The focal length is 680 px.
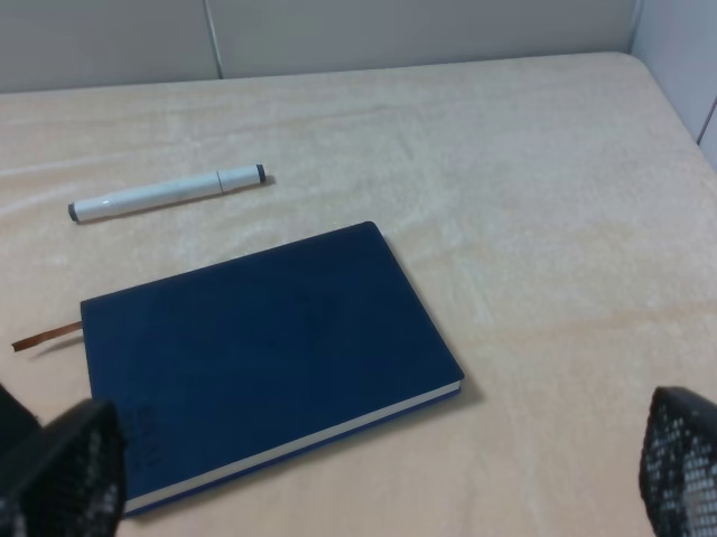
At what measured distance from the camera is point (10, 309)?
0.468 meters

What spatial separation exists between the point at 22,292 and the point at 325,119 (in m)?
0.282

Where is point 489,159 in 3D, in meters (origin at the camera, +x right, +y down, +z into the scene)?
(0.106, -0.091, 0.564)

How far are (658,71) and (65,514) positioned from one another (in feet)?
2.143

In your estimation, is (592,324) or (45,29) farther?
(45,29)

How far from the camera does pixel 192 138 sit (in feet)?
1.928

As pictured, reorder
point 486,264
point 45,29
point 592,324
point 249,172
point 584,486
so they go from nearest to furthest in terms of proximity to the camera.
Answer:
point 584,486 < point 592,324 < point 486,264 < point 249,172 < point 45,29

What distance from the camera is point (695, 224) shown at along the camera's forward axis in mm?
510

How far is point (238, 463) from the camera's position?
374 mm

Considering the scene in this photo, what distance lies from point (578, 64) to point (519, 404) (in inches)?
14.96

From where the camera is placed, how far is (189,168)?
22.14 inches

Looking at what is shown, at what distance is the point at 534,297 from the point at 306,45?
12.74 inches

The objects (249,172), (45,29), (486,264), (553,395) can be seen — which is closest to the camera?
(553,395)

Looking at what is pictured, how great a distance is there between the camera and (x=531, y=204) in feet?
1.732

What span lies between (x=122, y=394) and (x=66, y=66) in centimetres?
35.9

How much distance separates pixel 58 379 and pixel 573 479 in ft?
1.030

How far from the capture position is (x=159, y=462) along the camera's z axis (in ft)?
1.227

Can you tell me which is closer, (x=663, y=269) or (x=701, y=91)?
(x=663, y=269)

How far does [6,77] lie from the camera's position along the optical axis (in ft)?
2.038

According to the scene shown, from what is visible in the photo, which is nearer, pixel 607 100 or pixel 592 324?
pixel 592 324

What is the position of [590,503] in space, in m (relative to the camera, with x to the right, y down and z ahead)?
(0.124, 0.127, 0.372)

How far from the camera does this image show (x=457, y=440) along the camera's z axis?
39.8cm

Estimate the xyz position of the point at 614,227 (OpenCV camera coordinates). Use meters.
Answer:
(0.188, -0.031, 0.509)
